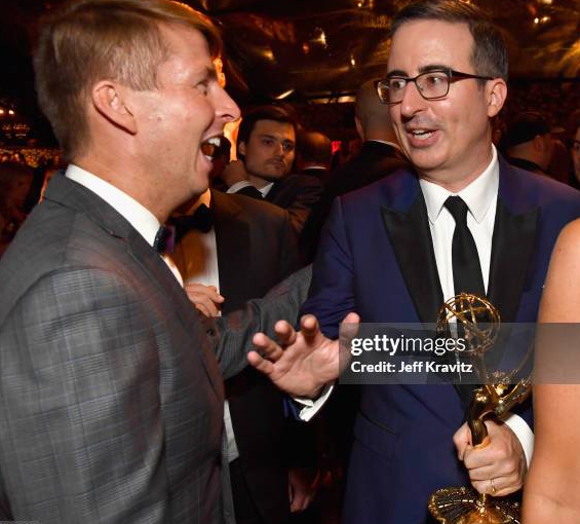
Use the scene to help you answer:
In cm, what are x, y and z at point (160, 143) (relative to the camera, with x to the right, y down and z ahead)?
(-29, -27, 128)

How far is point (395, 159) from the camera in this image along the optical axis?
305cm

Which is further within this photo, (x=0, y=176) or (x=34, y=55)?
(x=0, y=176)

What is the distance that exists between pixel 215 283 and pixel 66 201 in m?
1.03

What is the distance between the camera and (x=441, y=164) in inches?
63.1

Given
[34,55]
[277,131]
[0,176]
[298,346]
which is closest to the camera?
[34,55]

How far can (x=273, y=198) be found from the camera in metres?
3.73

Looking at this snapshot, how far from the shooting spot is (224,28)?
8.86 m

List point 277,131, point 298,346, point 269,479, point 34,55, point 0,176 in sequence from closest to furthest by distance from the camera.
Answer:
1. point 34,55
2. point 298,346
3. point 269,479
4. point 277,131
5. point 0,176

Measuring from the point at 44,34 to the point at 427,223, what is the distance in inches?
43.2

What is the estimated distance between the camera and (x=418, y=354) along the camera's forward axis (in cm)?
151

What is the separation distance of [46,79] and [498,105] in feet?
4.09

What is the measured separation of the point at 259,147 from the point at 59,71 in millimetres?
2484

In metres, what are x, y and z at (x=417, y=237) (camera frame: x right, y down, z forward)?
(0.36, -0.07, 1.59)

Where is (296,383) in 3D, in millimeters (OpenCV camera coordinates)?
(18, 360, 1675)

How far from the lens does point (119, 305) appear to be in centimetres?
102

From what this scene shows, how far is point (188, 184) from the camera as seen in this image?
1.36 meters

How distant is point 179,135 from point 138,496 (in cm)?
77

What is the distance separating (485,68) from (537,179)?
1.17 ft

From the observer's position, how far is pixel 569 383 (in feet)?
3.02

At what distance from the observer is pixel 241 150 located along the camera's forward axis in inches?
154

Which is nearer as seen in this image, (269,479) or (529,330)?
(529,330)

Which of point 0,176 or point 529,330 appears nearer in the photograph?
point 529,330
